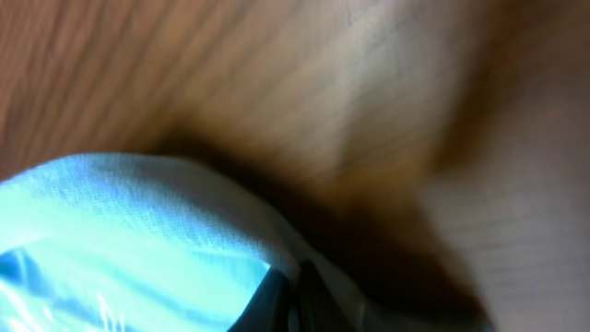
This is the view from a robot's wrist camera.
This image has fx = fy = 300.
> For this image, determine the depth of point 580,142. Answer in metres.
0.070 m
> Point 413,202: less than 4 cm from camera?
no
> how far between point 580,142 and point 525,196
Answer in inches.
0.7 in
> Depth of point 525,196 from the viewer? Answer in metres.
0.080 m
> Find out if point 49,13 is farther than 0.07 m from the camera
yes
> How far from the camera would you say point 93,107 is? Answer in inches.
5.4 in
